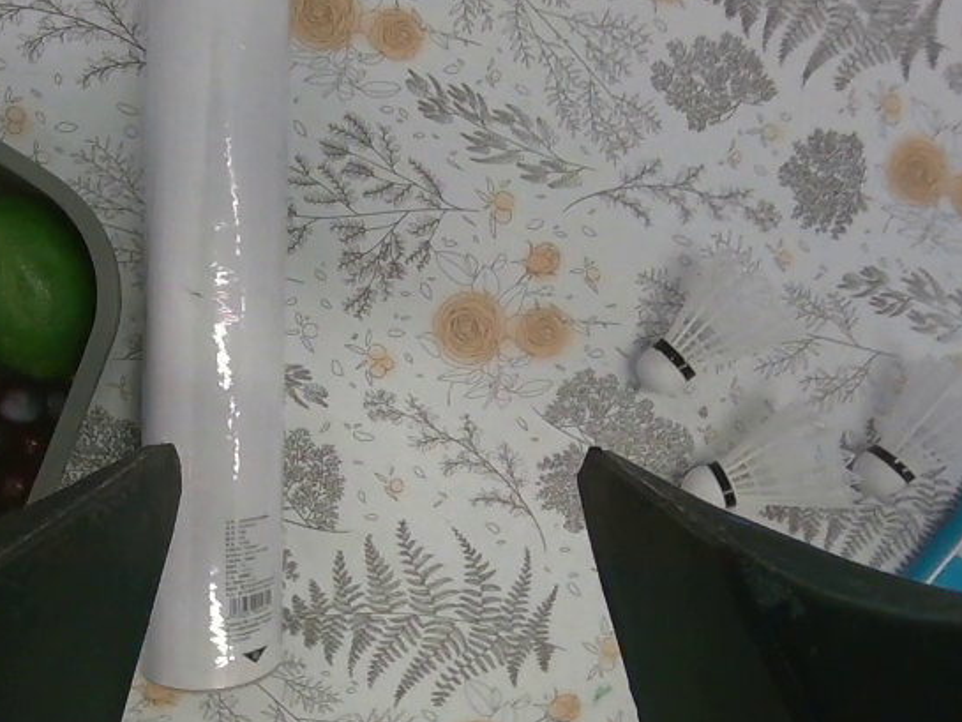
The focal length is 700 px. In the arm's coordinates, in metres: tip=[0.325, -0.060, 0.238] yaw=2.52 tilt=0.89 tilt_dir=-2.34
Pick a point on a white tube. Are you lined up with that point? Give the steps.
White tube: at (217, 4)
Going straight down, the gripper lands at: (312, 416)
Offset right in the picture ≈ -0.047 m
Offset up in the picture ≈ 0.185 m
Picture right, in the arm's axes = (cos(yaw), sin(yaw)) = (cos(2.52), sin(2.52)) = (-0.813, 0.582)
Picture up, in the arm's axes = (-sin(yaw), cos(yaw)) = (-0.582, -0.813)
Move = offset right × picture right + offset up × picture up = -0.047 × (-0.813, 0.582) + 0.185 × (-0.582, -0.813) = (-0.069, -0.178) m
Goal = tip + move = (0.325, -0.060) + (-0.069, -0.178) = (0.256, -0.238) m
Distance to move = √((-0.069)² + (-0.178)²) = 0.191 m
Lined up (within 0.02 m)? 0.191 ≥ 0.02, so no
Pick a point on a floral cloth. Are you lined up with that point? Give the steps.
Floral cloth: at (535, 131)
Going straight down, the gripper lands at: (312, 416)
Offset right in the picture ≈ 0.119 m
Offset up in the picture ≈ 0.155 m
Picture right, in the arm's axes = (cos(yaw), sin(yaw)) = (cos(2.52), sin(2.52)) = (-0.813, 0.582)
Picture up, in the arm's axes = (-sin(yaw), cos(yaw)) = (-0.582, -0.813)
Move = offset right × picture right + offset up × picture up = 0.119 × (-0.813, 0.582) + 0.155 × (-0.582, -0.813) = (-0.187, -0.057) m
Goal = tip + move = (0.325, -0.060) + (-0.187, -0.057) = (0.138, -0.117) m
Distance to move = √((-0.187)² + (-0.057)²) = 0.195 m
Lined up (within 0.02 m)? 0.195 ≥ 0.02, so no
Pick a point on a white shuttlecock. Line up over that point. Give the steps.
White shuttlecock: at (924, 428)
Going straight down, the gripper lands at: (312, 416)
Offset right in the picture ≈ 0.365 m
Offset up in the picture ≈ -0.008 m
Picture right, in the arm's axes = (cos(yaw), sin(yaw)) = (cos(2.52), sin(2.52)) = (-0.813, 0.582)
Picture up, in the arm's axes = (-sin(yaw), cos(yaw)) = (-0.582, -0.813)
Move = offset right × picture right + offset up × picture up = 0.365 × (-0.813, 0.582) + (-0.008) × (-0.582, -0.813) = (-0.292, 0.219) m
Goal = tip + move = (0.325, -0.060) + (-0.292, 0.219) = (0.033, 0.159) m
Distance to move = √((-0.292)² + 0.219²) = 0.365 m
Lined up to begin with (within 0.02 m)? 0.365 ≥ 0.02, so no
